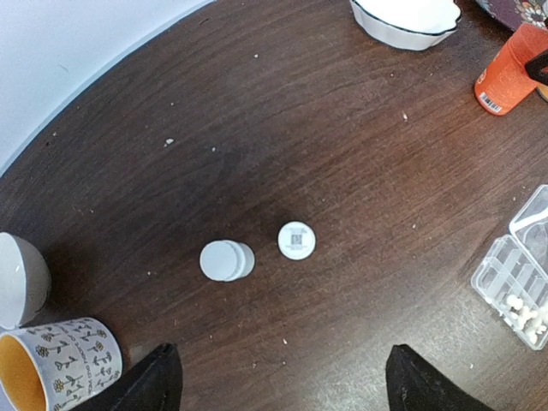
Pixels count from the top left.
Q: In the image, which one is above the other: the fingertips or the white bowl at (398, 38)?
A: the white bowl at (398, 38)
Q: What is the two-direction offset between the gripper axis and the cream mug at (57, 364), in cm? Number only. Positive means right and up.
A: (-19.1, -9.8)
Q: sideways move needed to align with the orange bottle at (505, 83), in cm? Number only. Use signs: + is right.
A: 22.1
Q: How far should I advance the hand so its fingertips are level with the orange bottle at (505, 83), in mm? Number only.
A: 183
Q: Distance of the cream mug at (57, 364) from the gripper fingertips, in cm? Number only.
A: 21.8
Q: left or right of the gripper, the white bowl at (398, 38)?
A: right
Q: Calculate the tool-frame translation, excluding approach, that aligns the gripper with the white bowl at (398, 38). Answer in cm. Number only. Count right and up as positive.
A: (12.3, 15.5)
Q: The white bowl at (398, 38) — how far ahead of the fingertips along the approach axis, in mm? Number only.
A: 251
